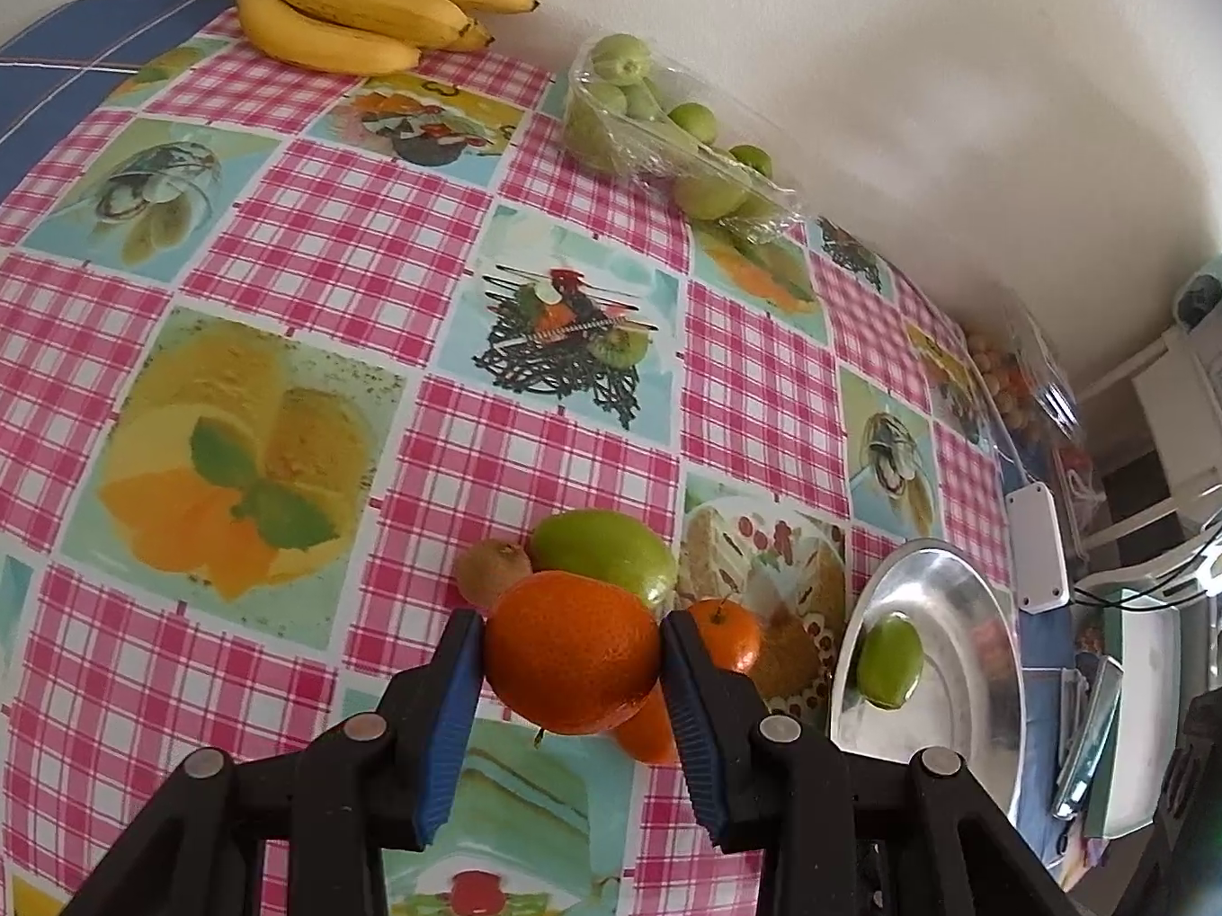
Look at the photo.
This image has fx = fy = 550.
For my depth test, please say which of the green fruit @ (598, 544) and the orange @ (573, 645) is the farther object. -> the green fruit
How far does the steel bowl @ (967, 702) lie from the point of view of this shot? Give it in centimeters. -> It's about 28.5 centimeters away.
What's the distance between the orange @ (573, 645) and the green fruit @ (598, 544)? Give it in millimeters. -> 86 millimeters
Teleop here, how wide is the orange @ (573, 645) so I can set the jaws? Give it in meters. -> 0.037 meters
